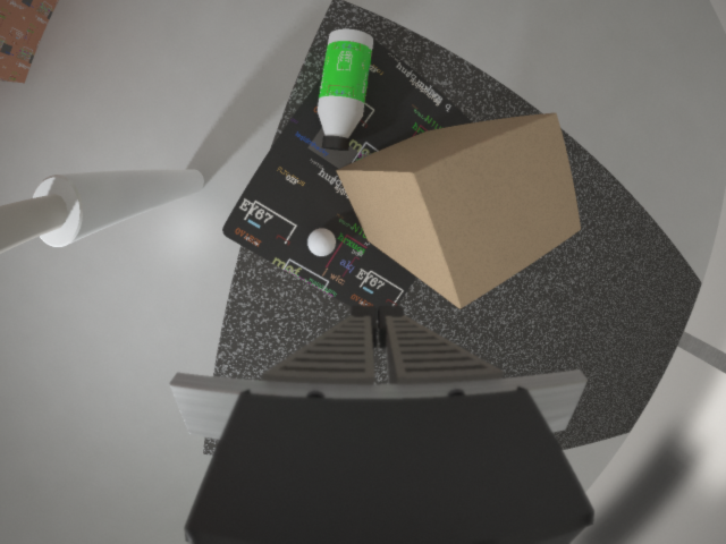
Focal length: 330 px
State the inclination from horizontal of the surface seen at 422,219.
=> 90°
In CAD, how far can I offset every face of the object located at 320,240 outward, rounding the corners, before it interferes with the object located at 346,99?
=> 9 cm
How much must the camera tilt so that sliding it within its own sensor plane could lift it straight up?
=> 67°
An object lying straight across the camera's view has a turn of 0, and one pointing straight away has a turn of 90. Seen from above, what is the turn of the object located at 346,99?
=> 82°
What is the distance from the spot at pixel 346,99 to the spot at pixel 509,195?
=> 20 cm
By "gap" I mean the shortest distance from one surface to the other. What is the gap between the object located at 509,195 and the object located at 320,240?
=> 4 cm
